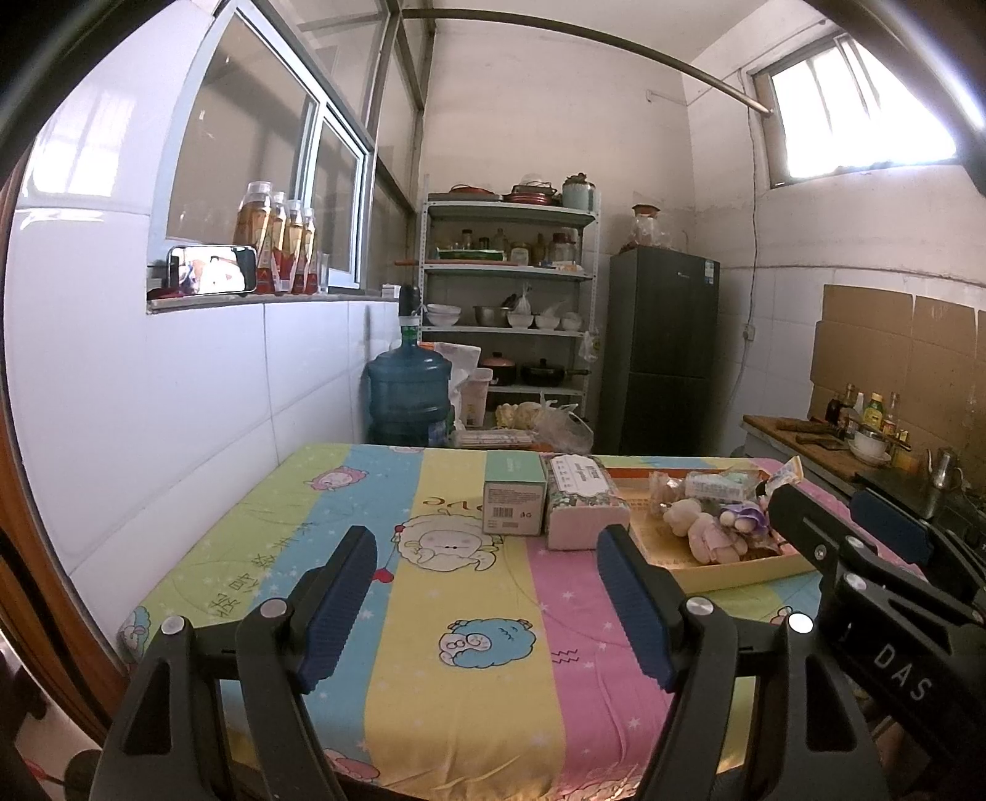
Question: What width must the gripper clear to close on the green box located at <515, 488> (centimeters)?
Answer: Something like 6 cm.

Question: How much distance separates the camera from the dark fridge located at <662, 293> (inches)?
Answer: Around 71 in.

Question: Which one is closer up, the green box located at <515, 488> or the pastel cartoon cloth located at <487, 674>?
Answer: The pastel cartoon cloth is in front.

